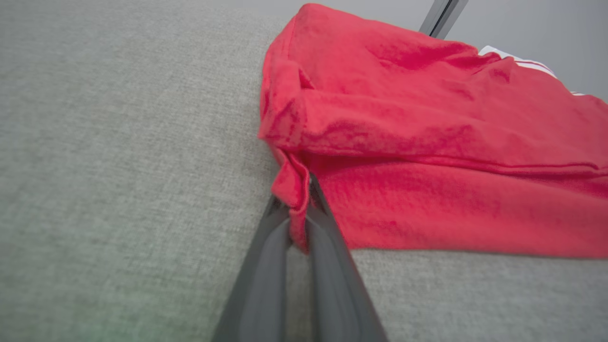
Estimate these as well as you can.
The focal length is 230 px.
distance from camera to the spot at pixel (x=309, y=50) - 153 millimetres
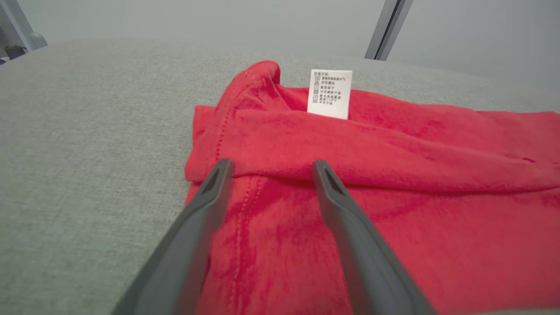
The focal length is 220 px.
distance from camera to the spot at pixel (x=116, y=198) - 114 millimetres
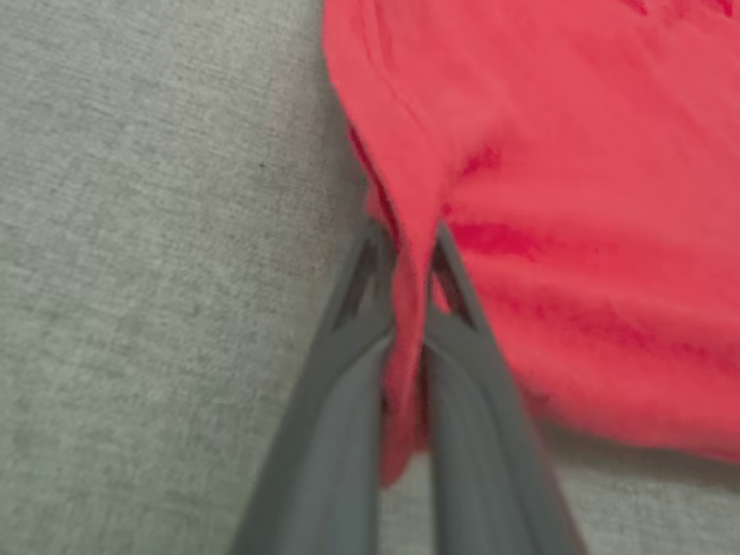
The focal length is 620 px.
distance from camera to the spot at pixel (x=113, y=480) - 106 millimetres
